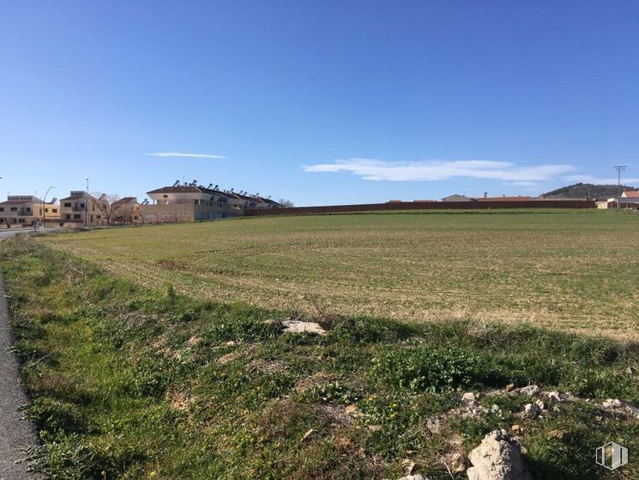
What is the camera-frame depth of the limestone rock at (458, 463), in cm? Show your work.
Opposite edges: (457, 451), (457, 472)
Actual size parallel to the image plane ≈ 16.0 cm
Apparent size = 472 - 451 = 21 px
Focal length ≈ 450 px
Distance from the camera = focal length · actual size / apparent size = 450 · 16.0 / 21 = 342.9 cm
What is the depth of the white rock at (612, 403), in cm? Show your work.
Opposite edges: (601, 403), (622, 403)
Actual size parallel to the image plane ≈ 19.7 cm
Apparent size = 622 - 601 = 21 px
Distance from the camera = focal length · actual size / apparent size = 450 · 19.7 / 21 = 422.1 cm
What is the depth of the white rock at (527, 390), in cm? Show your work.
Opposite edges: (518, 393), (538, 387)
Actual size parallel to the image plane ≈ 21.7 cm
Apparent size = √((538 - 518)² + (393 - 387)²) = 21 px
Distance from the camera = focal length · actual size / apparent size = 450 · 21.7 / 21 = 465.0 cm
